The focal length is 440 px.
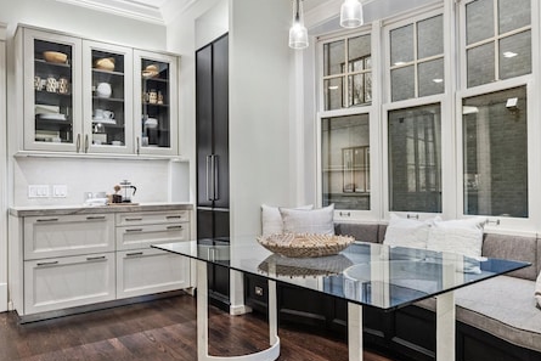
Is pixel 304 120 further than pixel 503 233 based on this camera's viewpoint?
Yes

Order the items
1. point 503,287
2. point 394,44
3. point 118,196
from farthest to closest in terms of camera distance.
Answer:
point 118,196, point 394,44, point 503,287

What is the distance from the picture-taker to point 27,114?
4156 millimetres

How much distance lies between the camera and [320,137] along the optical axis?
4.21 m

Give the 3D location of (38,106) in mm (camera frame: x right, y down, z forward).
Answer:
(-2086, -665, 4242)

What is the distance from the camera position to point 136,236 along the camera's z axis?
432 cm

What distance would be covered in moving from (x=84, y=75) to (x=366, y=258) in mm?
3406

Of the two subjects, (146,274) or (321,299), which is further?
(146,274)

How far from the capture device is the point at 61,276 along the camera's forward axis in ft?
13.0

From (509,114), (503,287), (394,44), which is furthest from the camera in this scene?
(394,44)

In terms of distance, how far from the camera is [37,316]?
4.02 meters

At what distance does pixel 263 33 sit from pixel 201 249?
235cm

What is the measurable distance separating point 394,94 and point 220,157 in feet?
5.43

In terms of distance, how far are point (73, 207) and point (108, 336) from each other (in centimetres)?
121

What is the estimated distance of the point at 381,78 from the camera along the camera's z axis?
3818mm

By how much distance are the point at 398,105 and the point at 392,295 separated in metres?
2.54

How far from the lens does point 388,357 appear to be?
2.75m

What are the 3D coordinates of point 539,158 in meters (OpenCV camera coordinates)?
(1.71, -0.14, 2.69)

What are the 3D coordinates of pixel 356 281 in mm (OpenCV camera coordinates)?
(336, 391, 1682)

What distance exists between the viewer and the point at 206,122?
446 cm

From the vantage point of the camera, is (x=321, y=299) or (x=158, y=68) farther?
(x=158, y=68)

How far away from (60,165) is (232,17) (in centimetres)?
223

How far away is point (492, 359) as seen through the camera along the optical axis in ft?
6.73
